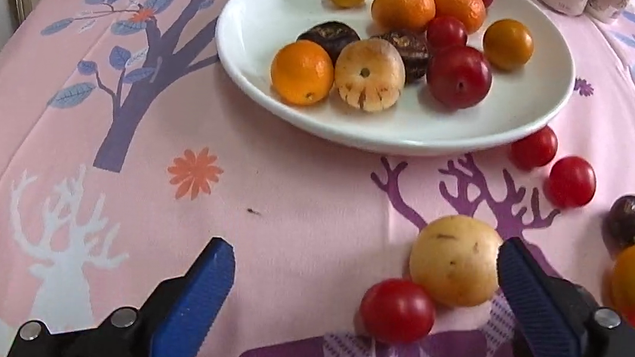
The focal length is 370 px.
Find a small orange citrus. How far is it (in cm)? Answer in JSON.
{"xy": [302, 68], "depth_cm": 19.3}
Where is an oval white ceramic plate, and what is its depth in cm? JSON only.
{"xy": [281, 1], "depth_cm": 28.0}
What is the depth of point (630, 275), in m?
0.143
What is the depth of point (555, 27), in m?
0.253
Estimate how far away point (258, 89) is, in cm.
19.7
